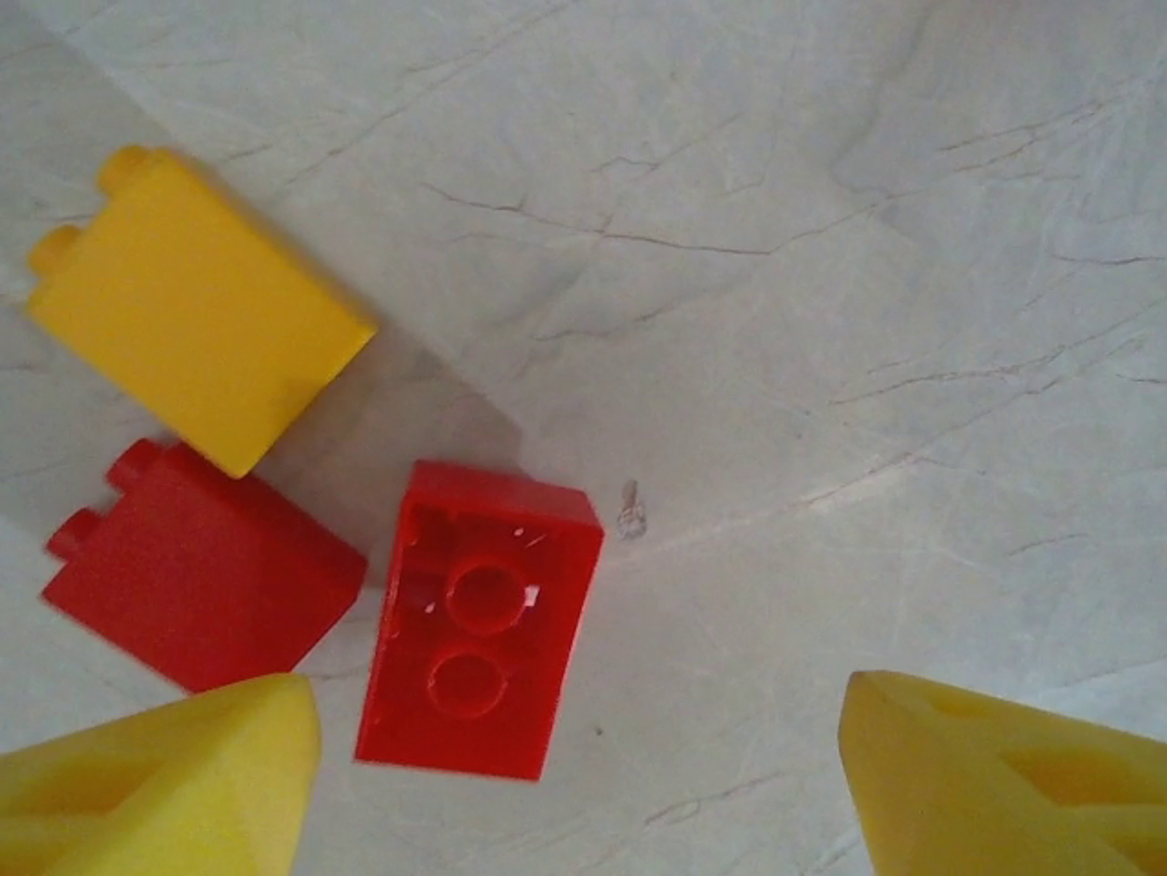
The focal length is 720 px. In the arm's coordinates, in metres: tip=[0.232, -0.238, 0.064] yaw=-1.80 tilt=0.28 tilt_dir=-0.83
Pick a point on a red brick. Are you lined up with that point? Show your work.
Red brick: pixel (478, 621)
Spot straight below the gripper: (553, 624)
Gap right in the image ≈ -0.012 m
Gap up in the image ≈ 0.001 m
Image right, in the arm's axes = (cos(yaw), sin(yaw)) = (cos(-1.80), sin(-1.80)) = (-0.227, -0.974)
Image up, in the arm's axes = (-sin(yaw), cos(yaw)) = (0.974, -0.227)
Move = gap right × image right + gap up × image up = -0.012 × (-0.227, -0.974) + 0.001 × (0.974, -0.227) = (0.004, 0.011) m
Goal = tip + move = (0.232, -0.238) + (0.004, 0.011) = (0.236, -0.227) m
Length of the move = √(0.004² + 0.011²) = 0.012 m
Lined up (within 0.02 m)? 0.012 < 0.02, so yes
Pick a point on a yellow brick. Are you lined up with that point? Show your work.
Yellow brick: pixel (192, 311)
Spot straight below the gripper: (553, 624)
Gap right in the image ≈ -0.051 m
Gap up in the image ≈ 0.051 m
Image right, in the arm's axes = (cos(yaw), sin(yaw)) = (cos(-1.80), sin(-1.80)) = (-0.227, -0.974)
Image up, in the arm's axes = (-sin(yaw), cos(yaw)) = (0.974, -0.227)
Move = gap right × image right + gap up × image up = -0.051 × (-0.227, -0.974) + 0.051 × (0.974, -0.227) = (0.061, 0.038) m
Goal = tip + move = (0.232, -0.238) + (0.061, 0.038) = (0.293, -0.200) m
Length of the move = √(0.061² + 0.038²) = 0.072 m
Lined up (within 0.02 m)? 0.072 ≥ 0.02, so no
